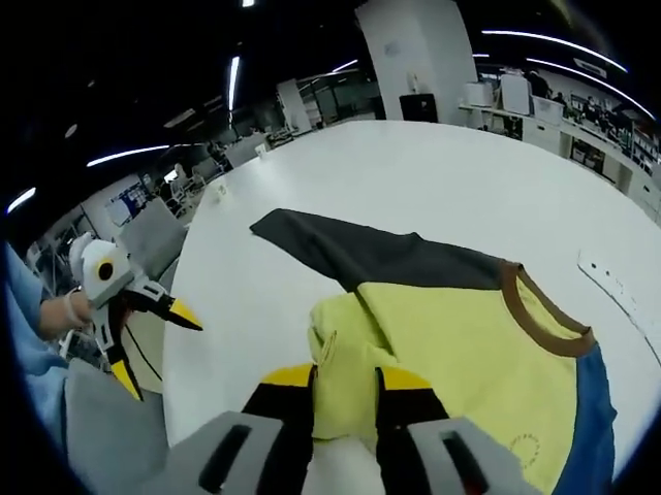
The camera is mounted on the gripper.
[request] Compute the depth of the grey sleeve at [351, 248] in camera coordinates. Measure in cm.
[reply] Looks like 29.0 cm.
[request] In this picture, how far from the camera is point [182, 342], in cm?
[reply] About 25.4 cm.
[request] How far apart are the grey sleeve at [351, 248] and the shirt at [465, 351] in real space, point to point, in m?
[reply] Estimated: 0.191 m.
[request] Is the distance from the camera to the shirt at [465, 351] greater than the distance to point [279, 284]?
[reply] no
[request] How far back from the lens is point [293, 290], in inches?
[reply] It's about 10.5 in away.
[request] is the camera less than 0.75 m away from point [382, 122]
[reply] no
